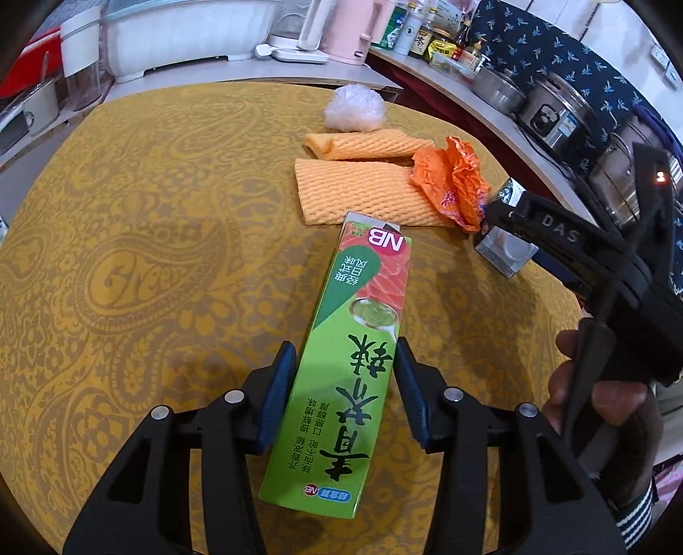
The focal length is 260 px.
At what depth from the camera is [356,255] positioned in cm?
12.9

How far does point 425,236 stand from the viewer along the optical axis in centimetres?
20.1

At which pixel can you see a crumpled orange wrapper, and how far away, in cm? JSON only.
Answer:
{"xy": [453, 184], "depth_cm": 19.2}

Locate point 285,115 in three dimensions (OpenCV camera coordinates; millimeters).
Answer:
(-64, -182, 250)

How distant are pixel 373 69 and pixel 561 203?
2.161 ft

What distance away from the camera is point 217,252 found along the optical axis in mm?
146

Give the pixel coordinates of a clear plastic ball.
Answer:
(354, 107)

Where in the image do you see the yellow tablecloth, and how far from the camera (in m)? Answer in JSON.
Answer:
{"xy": [150, 256], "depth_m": 0.130}

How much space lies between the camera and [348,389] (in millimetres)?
95

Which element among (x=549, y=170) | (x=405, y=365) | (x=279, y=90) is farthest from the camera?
(x=549, y=170)

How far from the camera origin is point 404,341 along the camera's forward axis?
0.110m

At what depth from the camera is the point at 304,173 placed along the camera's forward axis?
0.586 feet

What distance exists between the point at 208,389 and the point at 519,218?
0.182 m

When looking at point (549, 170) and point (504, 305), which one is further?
point (549, 170)

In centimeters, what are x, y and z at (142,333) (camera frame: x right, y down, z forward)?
(-10.8, 3.1, 10.9)

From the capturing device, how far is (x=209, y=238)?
0.488 ft

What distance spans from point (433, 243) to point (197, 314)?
175 millimetres

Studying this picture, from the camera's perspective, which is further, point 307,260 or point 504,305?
point 504,305

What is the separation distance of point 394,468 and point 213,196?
0.208 meters

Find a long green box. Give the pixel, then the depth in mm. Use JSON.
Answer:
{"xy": [348, 354], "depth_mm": 102}

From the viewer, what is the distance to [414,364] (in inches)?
3.65
